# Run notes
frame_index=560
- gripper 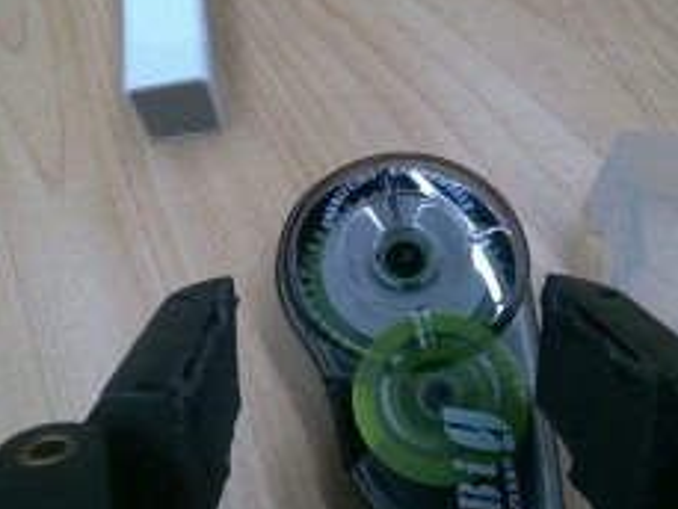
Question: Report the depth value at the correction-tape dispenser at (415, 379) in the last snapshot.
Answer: 113 millimetres

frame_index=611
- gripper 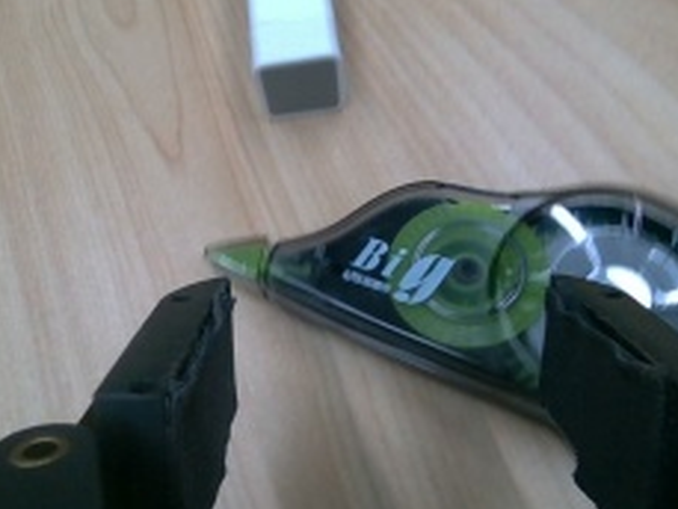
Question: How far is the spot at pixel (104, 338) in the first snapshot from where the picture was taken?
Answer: 134 millimetres

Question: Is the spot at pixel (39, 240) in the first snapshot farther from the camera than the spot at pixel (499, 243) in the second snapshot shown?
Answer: yes

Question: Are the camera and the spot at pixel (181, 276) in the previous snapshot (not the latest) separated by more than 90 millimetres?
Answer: yes

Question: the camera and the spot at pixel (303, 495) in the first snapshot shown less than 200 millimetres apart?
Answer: yes

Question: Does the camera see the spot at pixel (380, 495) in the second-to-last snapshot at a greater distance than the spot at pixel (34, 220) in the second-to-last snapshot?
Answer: no

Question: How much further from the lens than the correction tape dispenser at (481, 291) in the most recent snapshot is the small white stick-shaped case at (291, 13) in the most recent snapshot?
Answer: 30 millimetres

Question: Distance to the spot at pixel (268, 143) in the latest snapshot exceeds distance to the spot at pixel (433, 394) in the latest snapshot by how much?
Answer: 29 millimetres

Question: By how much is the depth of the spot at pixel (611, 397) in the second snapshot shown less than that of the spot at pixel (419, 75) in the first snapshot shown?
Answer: 88 millimetres

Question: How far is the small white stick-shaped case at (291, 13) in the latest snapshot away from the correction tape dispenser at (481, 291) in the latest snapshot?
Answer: 77 millimetres

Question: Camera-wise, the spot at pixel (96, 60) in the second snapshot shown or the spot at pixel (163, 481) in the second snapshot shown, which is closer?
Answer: the spot at pixel (163, 481) in the second snapshot shown

